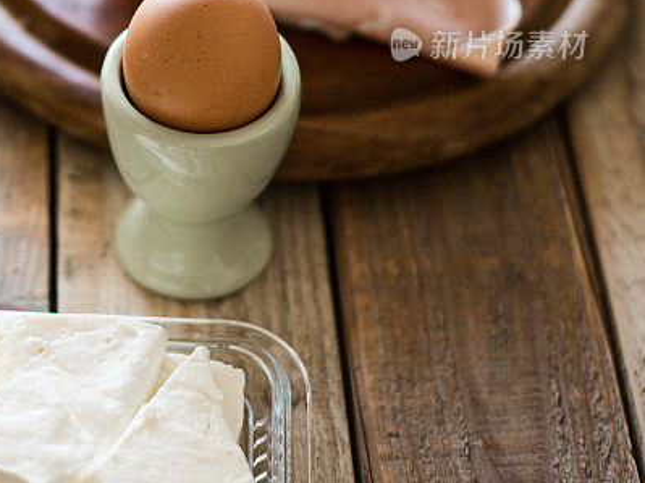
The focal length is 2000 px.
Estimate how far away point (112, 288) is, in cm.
60.2
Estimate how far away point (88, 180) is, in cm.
63.3
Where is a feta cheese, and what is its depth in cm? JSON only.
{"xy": [55, 399], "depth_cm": 51.8}
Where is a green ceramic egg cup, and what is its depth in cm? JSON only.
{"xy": [194, 191], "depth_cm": 56.2}
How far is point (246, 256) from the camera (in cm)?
60.3
